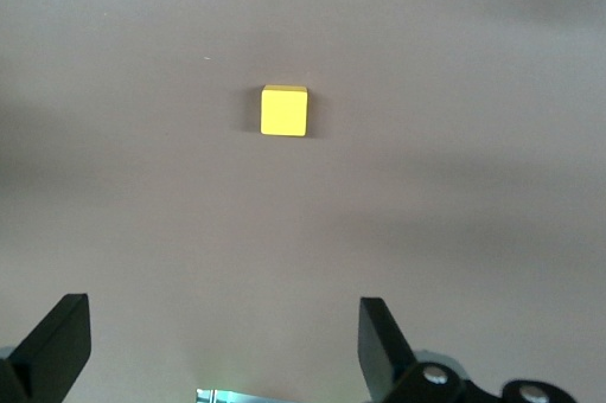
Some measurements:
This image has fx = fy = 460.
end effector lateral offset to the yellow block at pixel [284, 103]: Right 1.7 in.
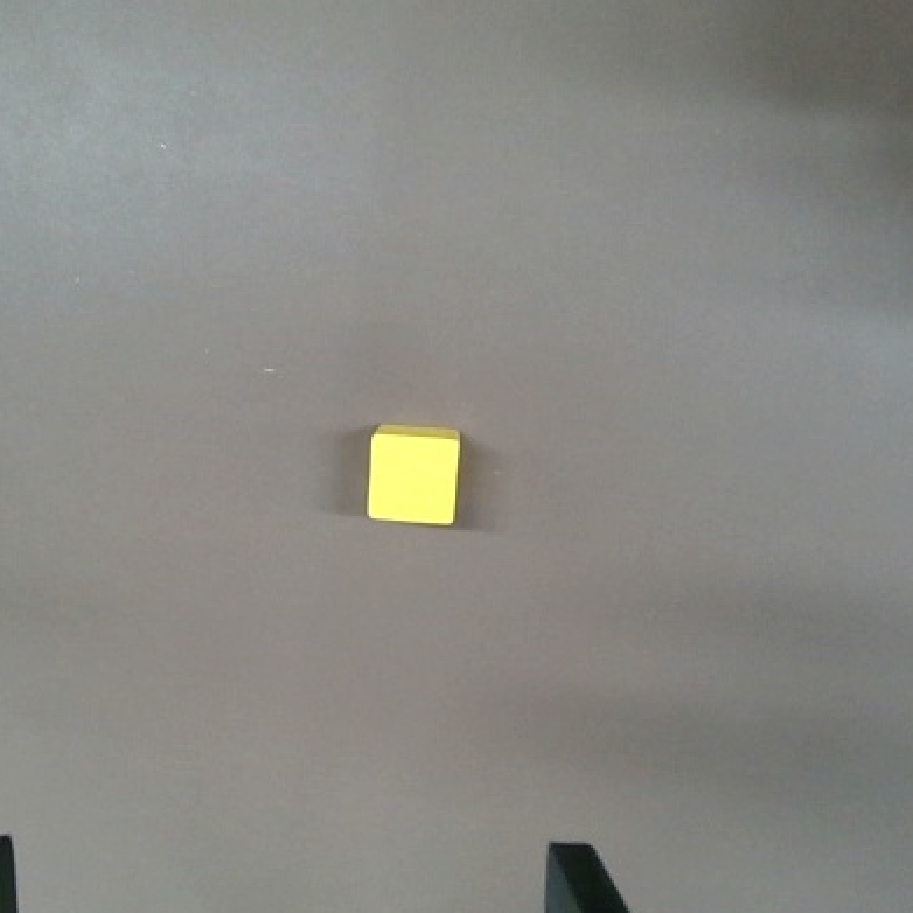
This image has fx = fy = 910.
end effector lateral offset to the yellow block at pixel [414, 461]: Right 2.0 in.
